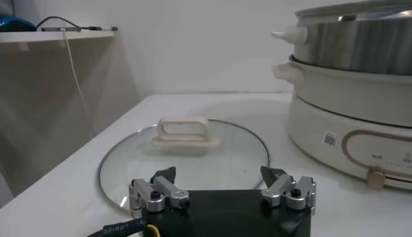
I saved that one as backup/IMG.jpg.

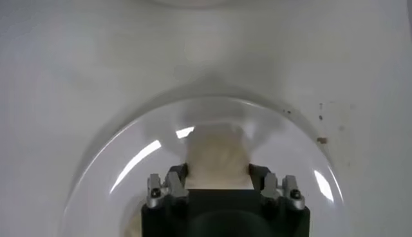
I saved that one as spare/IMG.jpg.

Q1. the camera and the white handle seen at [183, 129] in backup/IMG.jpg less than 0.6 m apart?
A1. Yes.

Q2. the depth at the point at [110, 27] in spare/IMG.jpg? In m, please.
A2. Around 0.25 m.

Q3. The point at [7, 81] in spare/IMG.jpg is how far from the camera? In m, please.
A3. It's roughly 0.24 m from the lens.

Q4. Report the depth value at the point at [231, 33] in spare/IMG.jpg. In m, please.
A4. It's 0.26 m away.

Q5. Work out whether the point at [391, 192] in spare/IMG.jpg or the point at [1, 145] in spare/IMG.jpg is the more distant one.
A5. That's the point at [391, 192] in spare/IMG.jpg.

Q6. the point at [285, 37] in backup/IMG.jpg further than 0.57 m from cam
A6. No.

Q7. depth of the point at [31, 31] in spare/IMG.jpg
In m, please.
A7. 0.24 m or so.

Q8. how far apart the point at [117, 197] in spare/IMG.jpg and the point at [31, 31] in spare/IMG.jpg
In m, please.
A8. It's about 0.21 m.

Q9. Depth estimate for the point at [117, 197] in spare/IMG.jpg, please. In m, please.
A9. 0.23 m, roughly.

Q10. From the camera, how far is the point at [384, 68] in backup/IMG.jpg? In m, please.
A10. The camera is 0.22 m from the point at [384, 68] in backup/IMG.jpg.

